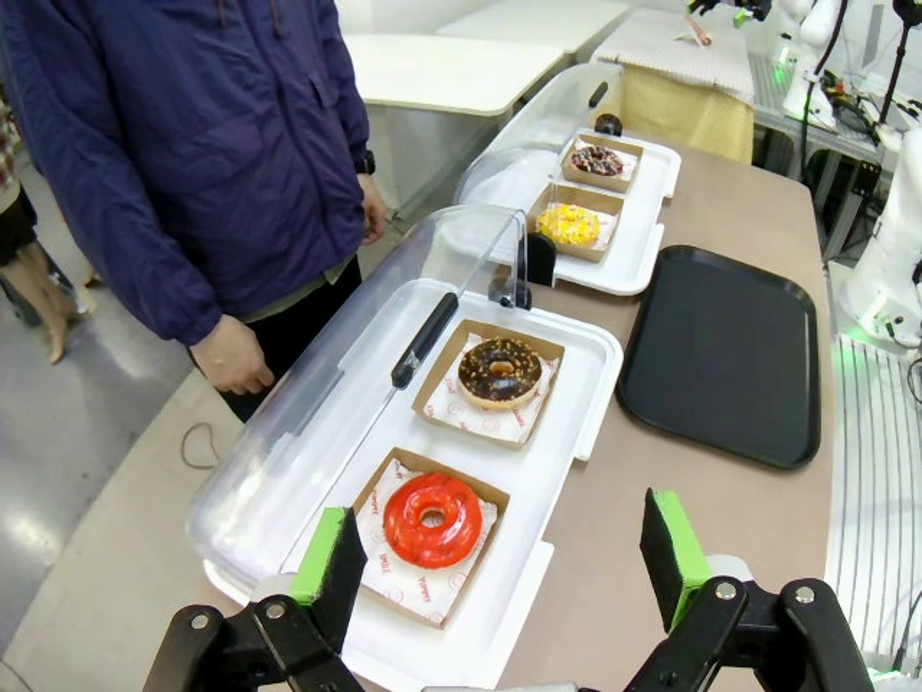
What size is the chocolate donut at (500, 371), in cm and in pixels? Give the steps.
Real size ≈ 9.1 cm
Opposite edges: (458, 373), (540, 373)
Size in the image = 540 − 458 = 82 px
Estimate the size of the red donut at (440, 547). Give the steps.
Real size ≈ 8.9 cm
Opposite edges: (387, 502), (477, 538)
Size in the image = √((477 − 387)² + (538 − 502)²) = 97 px
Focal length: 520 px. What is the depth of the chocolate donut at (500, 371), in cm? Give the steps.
Depth = focal length × real size / size in the image = 520 × 9.1 / 82 = 57.7 cm
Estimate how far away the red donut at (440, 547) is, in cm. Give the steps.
Depth = focal length × real size / size in the image = 520 × 8.9 / 97 = 47.7 cm
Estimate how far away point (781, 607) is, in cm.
8.4
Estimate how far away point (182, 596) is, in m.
1.237
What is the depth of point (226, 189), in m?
0.552
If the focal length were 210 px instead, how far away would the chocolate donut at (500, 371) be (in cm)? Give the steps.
Depth = focal length × real size / size in the image = 210 × 9.1 / 82 = 23.3 cm
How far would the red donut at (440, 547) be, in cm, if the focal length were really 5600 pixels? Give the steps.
Depth = focal length × real size / size in the image = 5600 × 8.9 / 97 = 513.8 cm
